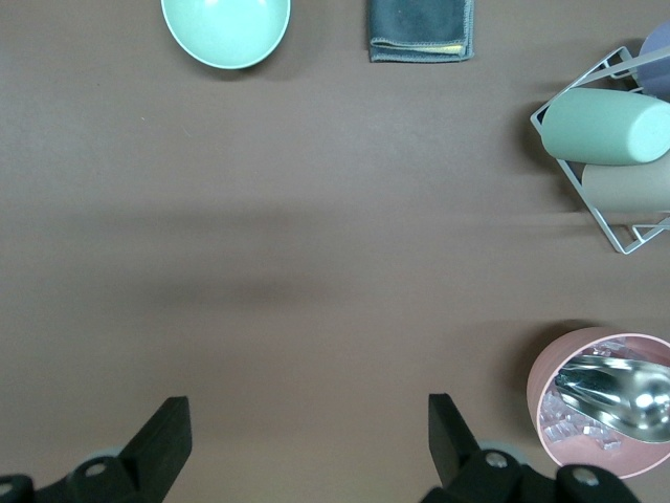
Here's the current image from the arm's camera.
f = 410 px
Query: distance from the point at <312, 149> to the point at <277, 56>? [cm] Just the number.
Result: 11.7
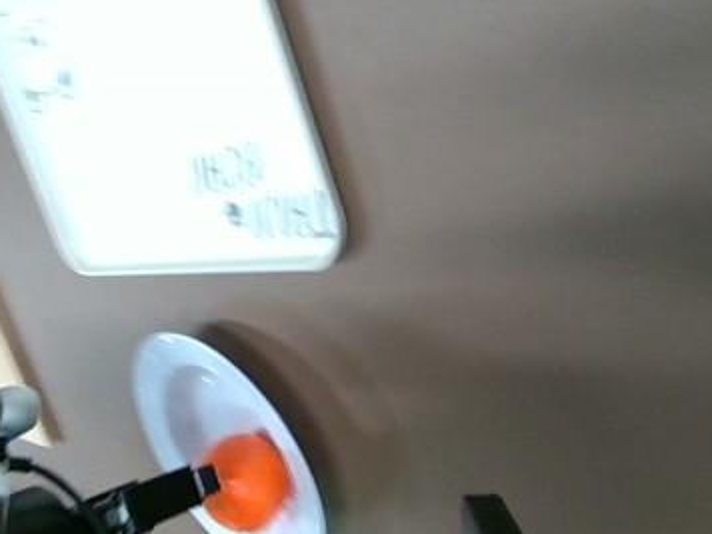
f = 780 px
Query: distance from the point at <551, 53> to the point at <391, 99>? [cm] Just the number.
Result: 9.3
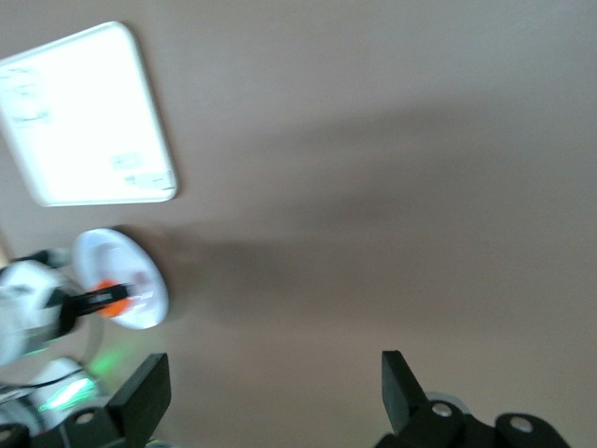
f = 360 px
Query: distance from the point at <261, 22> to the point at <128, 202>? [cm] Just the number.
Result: 39.8
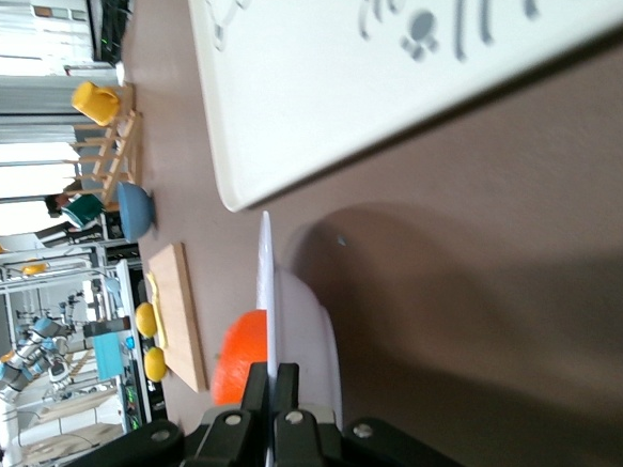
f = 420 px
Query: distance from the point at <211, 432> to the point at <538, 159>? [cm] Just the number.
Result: 13.5
